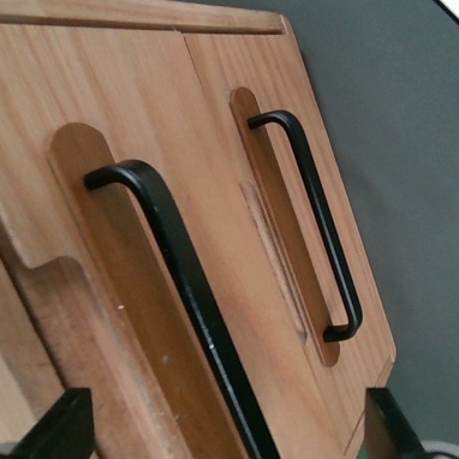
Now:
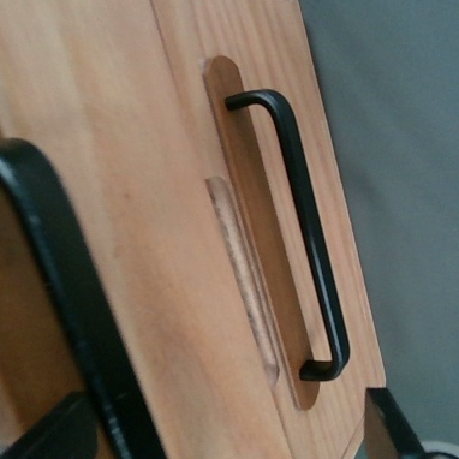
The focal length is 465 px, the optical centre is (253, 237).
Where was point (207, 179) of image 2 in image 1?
[240, 184]
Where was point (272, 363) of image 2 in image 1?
[300, 329]
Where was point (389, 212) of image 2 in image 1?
[385, 202]
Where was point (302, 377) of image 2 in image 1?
[325, 339]
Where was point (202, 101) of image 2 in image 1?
[231, 123]
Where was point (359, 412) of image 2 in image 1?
[375, 374]
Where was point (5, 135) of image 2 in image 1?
[114, 159]
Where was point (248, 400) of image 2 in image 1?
[285, 354]
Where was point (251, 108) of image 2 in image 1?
[267, 126]
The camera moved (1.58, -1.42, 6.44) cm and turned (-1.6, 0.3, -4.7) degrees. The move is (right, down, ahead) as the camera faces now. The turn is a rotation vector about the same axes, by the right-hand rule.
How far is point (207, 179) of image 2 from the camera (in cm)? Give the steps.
Match in image 1: (240, 184)
Lens distortion: small
Without the rotation = (240, 184) rotated by (1.6, -0.3, 4.7) degrees = (242, 170)
Disparity in x = 242 - 207 = 35 px
Pixels from centre = 242 - 253 = -11 px
Depth = (focal length · move right - pixels from centre · move ahead) / disparity = (465 · 1.58 - (-11) · 6.44) / 35 = (734.7 - (-70.84)) / 35 = 805.54 / 35 = 23.0 cm
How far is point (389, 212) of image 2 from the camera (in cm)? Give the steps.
Match in image 1: (385, 202)
Lens distortion: small
Without the rotation = (385, 202) rotated by (1.6, -0.3, 4.7) degrees = (386, 200)
Disparity in y = 200 - 212 = -12 px
Pixels from centre = 200 - 237 = -37 px
Depth = (focal length · move down - pixels from centre · move ahead) / disparity = (465 · (-1.42) - (-37) · 6.44) / (-12) = (-660.3 - (-238.28)) / (-12) = -422.02 / (-12) = 35.2 cm
